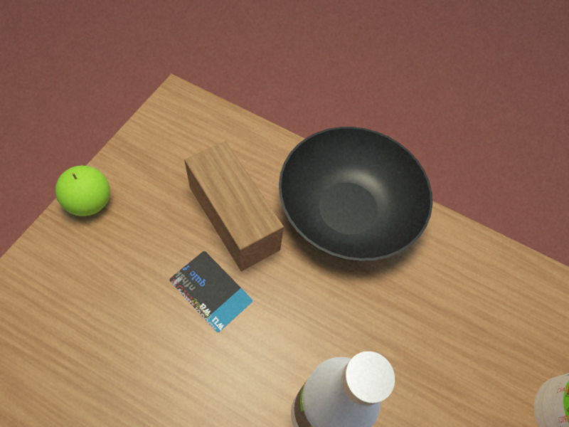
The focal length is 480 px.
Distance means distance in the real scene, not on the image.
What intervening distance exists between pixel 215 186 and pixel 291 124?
1159 mm

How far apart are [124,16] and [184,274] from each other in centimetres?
161.8

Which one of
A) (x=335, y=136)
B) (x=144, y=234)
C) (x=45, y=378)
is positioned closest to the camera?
(x=45, y=378)

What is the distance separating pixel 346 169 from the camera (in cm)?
63.1

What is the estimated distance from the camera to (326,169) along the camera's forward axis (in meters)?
0.626

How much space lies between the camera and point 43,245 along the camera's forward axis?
561mm

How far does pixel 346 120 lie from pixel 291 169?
1.146 metres

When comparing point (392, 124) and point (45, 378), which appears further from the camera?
point (392, 124)

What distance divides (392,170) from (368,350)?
0.229 metres

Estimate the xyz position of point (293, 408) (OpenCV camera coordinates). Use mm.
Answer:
(9, 191, 470)

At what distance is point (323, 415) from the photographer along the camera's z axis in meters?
0.353

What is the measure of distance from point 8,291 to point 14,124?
4.129 feet

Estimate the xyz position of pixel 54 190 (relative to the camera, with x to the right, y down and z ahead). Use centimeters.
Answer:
(-70.9, -7.1, 147.8)

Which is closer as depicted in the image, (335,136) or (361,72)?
(335,136)

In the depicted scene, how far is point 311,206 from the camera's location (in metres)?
0.605

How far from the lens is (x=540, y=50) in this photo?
192.4 cm

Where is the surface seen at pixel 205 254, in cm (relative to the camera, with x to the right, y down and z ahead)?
(-9.4, 4.9, 56.9)

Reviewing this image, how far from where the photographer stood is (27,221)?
1423 millimetres

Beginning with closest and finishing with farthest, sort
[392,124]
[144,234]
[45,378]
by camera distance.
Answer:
1. [45,378]
2. [144,234]
3. [392,124]

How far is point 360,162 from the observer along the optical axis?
24.78 inches

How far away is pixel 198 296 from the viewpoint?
54.5cm

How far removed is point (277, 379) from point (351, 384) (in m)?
0.236

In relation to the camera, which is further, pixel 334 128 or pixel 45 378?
pixel 334 128
